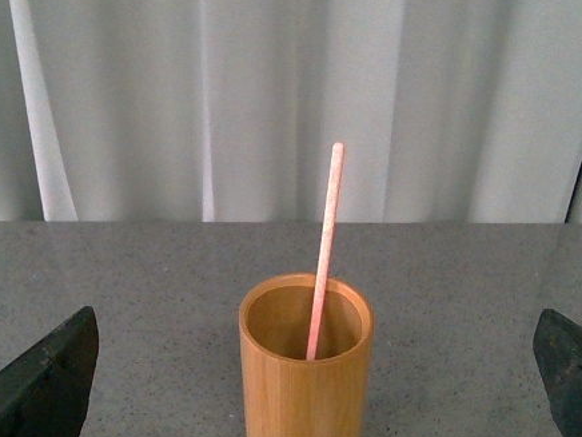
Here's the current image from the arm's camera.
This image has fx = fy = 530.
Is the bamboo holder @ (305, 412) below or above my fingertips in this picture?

below

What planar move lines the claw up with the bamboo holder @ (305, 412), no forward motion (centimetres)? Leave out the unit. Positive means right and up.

(2, -19)

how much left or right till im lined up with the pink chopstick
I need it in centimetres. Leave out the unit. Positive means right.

3

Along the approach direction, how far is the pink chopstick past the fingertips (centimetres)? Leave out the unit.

22

